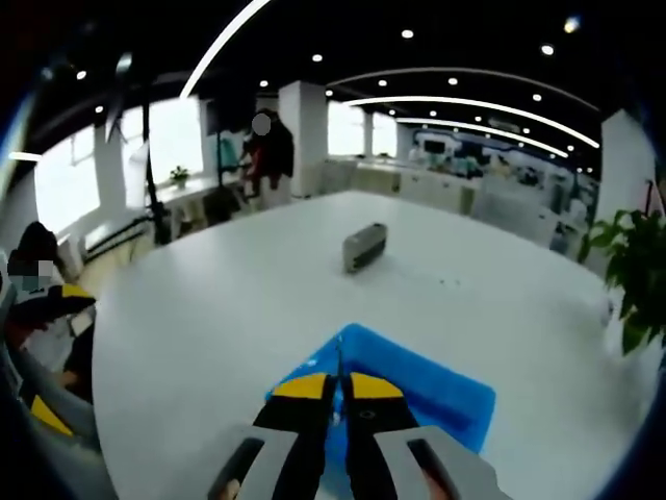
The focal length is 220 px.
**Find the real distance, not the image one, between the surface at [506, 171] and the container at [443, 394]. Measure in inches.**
It's about 206.4 in.

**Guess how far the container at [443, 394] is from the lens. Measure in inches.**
6.8 in, roughly.

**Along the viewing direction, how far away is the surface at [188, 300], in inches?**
Approximately 13.0 in.

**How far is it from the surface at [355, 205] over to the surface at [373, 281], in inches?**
Looks like 20.8 in.

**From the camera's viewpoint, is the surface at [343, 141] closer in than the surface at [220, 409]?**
no

